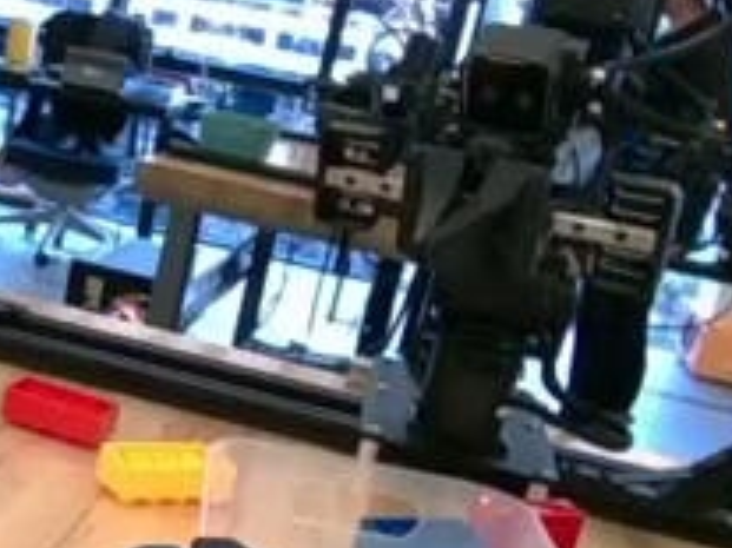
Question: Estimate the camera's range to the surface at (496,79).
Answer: 62.6 centimetres

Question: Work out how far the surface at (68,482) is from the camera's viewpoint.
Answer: 60.7 centimetres

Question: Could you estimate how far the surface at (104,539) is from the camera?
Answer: 55.1 centimetres

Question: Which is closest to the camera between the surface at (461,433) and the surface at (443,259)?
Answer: the surface at (443,259)

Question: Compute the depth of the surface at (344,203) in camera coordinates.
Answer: 66.0 centimetres

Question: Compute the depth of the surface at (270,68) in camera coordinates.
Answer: 421.3 centimetres

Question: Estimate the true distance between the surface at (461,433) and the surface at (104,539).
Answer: 29.2 centimetres

